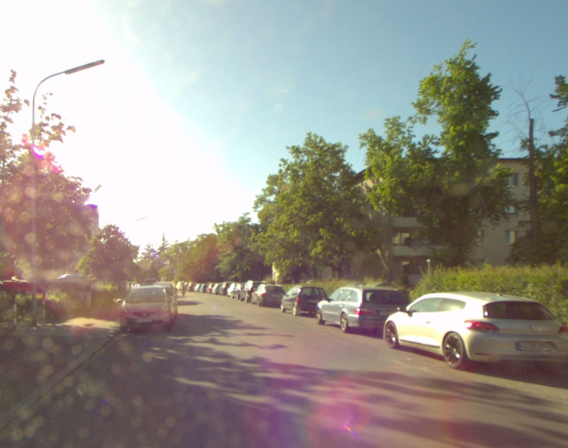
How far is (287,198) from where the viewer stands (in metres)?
49.9

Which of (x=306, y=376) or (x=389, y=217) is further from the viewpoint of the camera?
(x=389, y=217)

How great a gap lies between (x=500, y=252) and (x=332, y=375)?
44.5 m

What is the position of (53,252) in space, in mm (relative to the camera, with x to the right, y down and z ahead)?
(-15187, 1710, 27179)

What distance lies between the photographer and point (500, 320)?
8.13 metres

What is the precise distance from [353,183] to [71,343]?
37851mm

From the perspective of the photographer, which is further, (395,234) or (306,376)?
(395,234)

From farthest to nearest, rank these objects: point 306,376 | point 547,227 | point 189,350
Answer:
1. point 547,227
2. point 189,350
3. point 306,376

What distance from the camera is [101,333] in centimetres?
1329

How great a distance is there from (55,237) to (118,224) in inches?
565

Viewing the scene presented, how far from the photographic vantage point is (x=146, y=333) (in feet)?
45.7

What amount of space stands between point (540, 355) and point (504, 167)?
3620cm

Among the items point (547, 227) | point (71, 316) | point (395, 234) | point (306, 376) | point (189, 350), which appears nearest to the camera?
point (306, 376)

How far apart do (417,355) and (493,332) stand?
317 cm

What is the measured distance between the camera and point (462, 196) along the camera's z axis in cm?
3630

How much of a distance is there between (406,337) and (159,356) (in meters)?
5.43

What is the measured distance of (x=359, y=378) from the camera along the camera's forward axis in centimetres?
780

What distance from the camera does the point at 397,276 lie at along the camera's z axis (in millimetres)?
45829

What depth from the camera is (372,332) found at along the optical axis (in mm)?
13465

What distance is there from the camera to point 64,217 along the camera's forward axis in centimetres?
2780

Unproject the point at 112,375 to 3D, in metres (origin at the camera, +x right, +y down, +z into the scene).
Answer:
(-3.15, 2.75, 7.52)

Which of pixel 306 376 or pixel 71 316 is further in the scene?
pixel 71 316

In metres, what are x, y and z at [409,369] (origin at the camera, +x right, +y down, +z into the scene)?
(2.29, 2.81, 9.00)
